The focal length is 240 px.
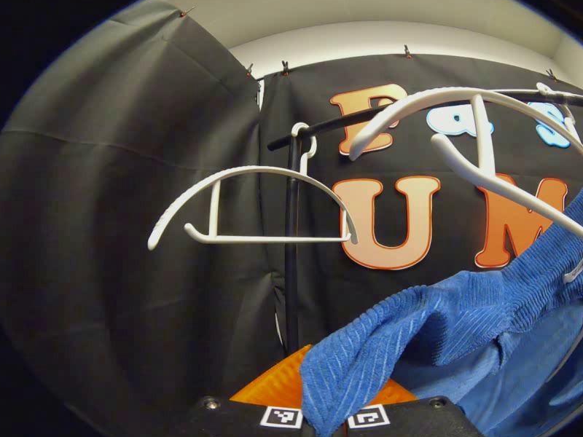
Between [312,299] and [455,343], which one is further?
[312,299]

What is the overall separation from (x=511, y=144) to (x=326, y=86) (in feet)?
2.428

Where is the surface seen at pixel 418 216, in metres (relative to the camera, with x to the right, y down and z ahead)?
(0.363, -0.010, 0.597)

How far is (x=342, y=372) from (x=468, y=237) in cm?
64.9

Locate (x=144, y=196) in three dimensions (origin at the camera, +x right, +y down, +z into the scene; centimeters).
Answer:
(-33.2, -6.1, 44.8)

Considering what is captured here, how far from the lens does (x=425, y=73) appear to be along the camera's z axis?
620 mm

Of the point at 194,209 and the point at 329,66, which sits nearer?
the point at 194,209

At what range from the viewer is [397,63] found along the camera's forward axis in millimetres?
673

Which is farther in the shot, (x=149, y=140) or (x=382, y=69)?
(x=382, y=69)

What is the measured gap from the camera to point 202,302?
54.9 centimetres

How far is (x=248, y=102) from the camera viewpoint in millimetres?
919

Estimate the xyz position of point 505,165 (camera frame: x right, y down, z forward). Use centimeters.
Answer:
(63.0, -20.1, 46.3)

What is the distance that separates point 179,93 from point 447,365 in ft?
2.668

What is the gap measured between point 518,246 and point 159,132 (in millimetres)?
1036

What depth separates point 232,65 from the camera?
0.792 metres

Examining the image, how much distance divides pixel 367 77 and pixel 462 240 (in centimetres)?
76.4

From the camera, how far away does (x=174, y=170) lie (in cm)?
54.2

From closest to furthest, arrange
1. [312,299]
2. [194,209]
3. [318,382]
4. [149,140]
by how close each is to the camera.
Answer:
[318,382] → [149,140] → [194,209] → [312,299]

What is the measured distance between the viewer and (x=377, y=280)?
2.140ft

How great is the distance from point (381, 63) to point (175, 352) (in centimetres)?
127.4

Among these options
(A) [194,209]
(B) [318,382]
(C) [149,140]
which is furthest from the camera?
(A) [194,209]

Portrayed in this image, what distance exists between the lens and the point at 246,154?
0.887m

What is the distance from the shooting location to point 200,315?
52.8 centimetres
